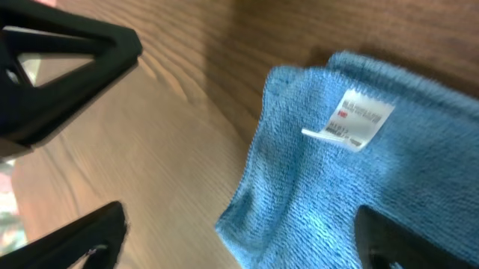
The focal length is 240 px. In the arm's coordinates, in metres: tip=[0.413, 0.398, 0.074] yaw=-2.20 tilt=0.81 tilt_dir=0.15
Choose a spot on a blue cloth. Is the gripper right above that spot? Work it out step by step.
Blue cloth: at (409, 176)
Spot straight below the gripper: (299, 202)
Offset right in the image ≈ 0.054 m
Offset up in the image ≈ 0.017 m
Image right, in the arm's axes = (cos(yaw), sin(yaw)) = (cos(-2.20), sin(-2.20)) = (-0.589, -0.808)
Image up, in the arm's axes = (-sin(yaw), cos(yaw)) = (0.808, -0.589)
Move = offset right * image right + offset up * image up = 0.054 * (-0.589, -0.808) + 0.017 * (0.808, -0.589) = (-0.018, -0.054) m
New position = tip + move = (0.413, 0.398) + (-0.018, -0.054) = (0.395, 0.344) m
Length of the move = sqrt((-0.018)^2 + (-0.054)^2) = 0.057 m
Lined up (within 0.02 m)? 0.057 >= 0.02, so no
